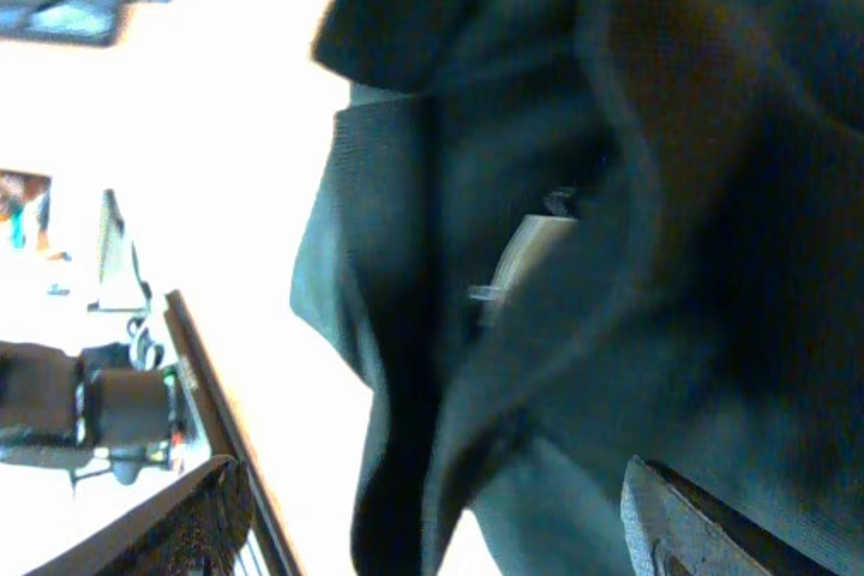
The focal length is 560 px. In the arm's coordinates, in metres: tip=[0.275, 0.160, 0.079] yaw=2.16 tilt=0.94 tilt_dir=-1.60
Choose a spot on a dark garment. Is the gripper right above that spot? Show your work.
Dark garment: pixel (741, 336)
Where the gripper would land: (674, 422)
Offset right in the picture ~ 0.018 m
Offset up in the picture ~ 0.024 m
Picture right, in the arm's axes = (cos(yaw), sin(yaw)) = (cos(2.16), sin(2.16)) = (-0.556, 0.831)
Picture up, in the arm's axes = (-sin(yaw), cos(yaw)) = (-0.831, -0.556)
Move = offset right * picture right + offset up * picture up = 0.018 * (-0.556, 0.831) + 0.024 * (-0.831, -0.556) = (-0.030, 0.002) m
Goal = tip + move = (0.275, 0.160) + (-0.030, 0.002) = (0.245, 0.162) m
Distance to move = sqrt((-0.030)**2 + 0.002**2) = 0.030 m
Lined up (within 0.02 m)? 0.030 >= 0.02, so no
